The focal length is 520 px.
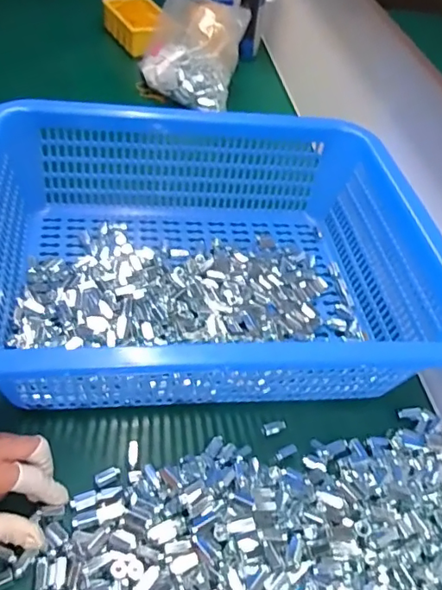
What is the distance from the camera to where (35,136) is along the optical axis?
57.5 cm

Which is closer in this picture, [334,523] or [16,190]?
[334,523]

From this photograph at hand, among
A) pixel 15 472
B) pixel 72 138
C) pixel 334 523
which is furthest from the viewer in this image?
pixel 72 138

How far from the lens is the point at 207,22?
2.708 ft

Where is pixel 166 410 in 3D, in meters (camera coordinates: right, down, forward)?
(-0.053, 0.111, 0.496)

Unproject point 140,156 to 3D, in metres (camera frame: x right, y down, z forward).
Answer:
(-0.098, -0.168, 0.620)

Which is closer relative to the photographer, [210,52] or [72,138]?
[72,138]

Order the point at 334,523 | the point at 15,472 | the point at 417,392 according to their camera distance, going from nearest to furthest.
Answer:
the point at 15,472
the point at 334,523
the point at 417,392

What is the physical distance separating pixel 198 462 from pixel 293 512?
0.088 meters

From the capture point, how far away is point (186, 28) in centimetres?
85.4

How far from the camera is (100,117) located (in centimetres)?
58.0

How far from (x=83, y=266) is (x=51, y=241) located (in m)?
0.075

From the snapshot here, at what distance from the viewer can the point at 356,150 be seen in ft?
2.111

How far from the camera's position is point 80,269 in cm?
55.8

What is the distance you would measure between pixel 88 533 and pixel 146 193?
1.334 feet

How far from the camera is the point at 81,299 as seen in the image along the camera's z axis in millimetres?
525

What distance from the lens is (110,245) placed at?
60.9cm

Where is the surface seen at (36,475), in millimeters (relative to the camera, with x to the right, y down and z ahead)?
(-141, 137, 387)

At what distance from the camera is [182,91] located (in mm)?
849

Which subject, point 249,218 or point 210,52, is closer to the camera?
point 249,218

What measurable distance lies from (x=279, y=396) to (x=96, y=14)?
88.6cm

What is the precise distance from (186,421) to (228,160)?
32.9 centimetres

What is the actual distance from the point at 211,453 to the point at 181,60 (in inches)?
25.53
